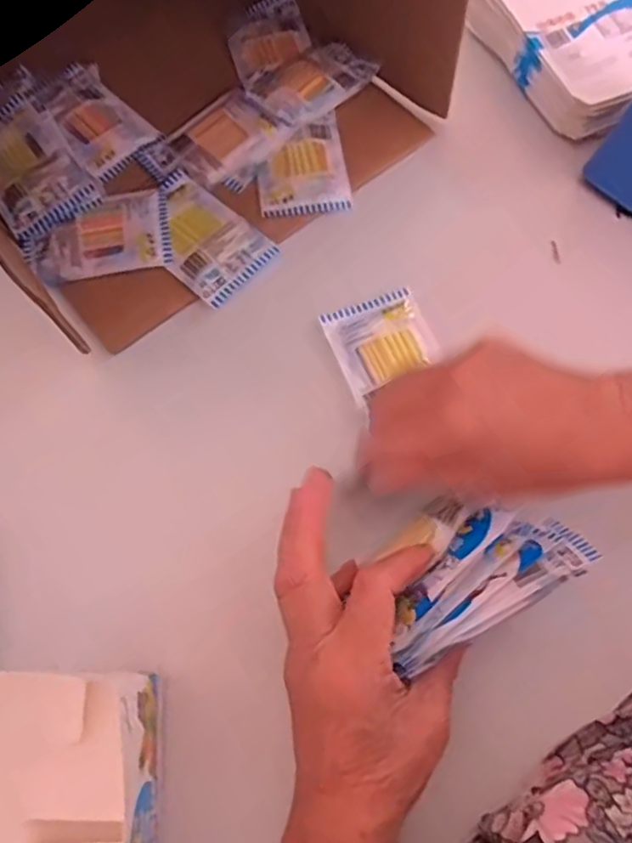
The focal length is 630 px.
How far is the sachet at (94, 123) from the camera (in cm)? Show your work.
Endpoints: (53, 78), (129, 162)
Actual span ≈ 8.5 cm
Span in the image = √((129 − 53)² + (162 − 78)²) = 113 px
Depth = focal length × actual span ÷ span in the image = 630 × 8.5 ÷ 113 = 47.4 cm
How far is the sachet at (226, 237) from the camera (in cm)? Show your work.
Endpoints: (164, 192), (258, 271)
Actual span ≈ 8.6 cm
Span in the image = √((258 − 164)² + (271 − 192)²) = 123 px
Depth = focal length × actual span ÷ span in the image = 630 × 8.6 ÷ 123 = 44.0 cm
